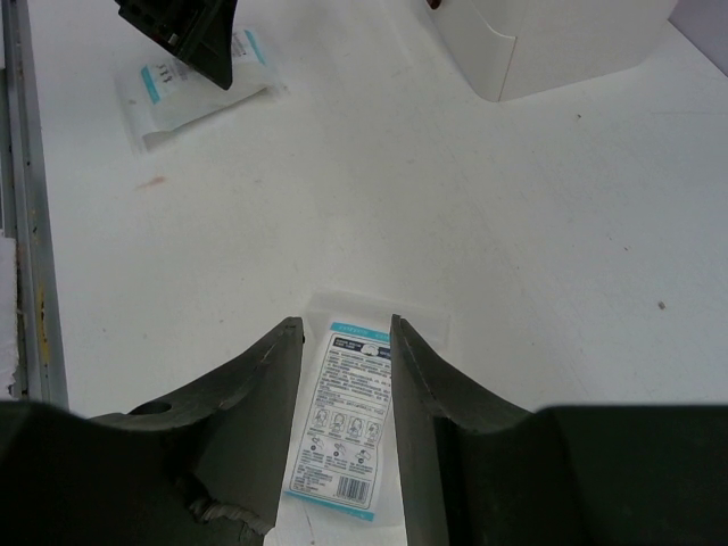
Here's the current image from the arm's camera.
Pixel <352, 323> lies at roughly 13.3 inches from the camera.
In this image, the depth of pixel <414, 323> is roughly 14.6 inches.
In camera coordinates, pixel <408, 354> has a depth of 4.3 inches.
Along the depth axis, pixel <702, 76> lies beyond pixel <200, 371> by 4.1 inches.
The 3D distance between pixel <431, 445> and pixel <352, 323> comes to 10.8 inches.
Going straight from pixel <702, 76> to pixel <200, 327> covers 22.2 inches.
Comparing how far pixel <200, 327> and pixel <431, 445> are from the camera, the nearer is pixel <431, 445>.
